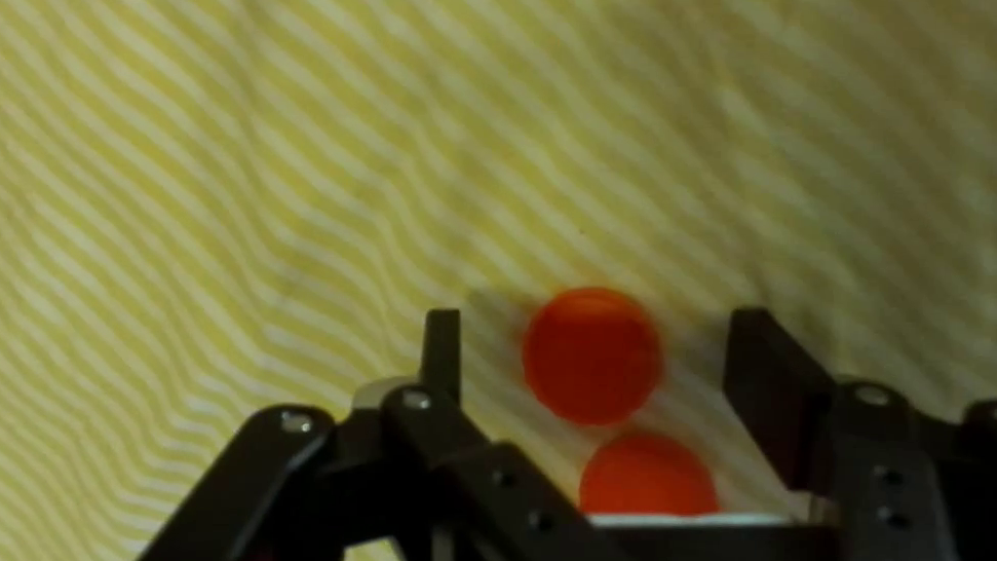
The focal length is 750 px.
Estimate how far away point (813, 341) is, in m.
0.157
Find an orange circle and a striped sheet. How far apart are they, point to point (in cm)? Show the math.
Orange circle: pixel (593, 359), depth ≈ 17.1 cm
Striped sheet: pixel (256, 117), depth ≈ 18.7 cm
Difference across the image ≈ 9.9 cm
Depth difference = 18.7 − 17.1 = 1.6 cm
Total distance = √(difference across the image² + depth difference²) = √(9.9² + 1.6²) = 10.0 cm
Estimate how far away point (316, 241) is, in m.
0.188
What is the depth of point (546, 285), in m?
0.173
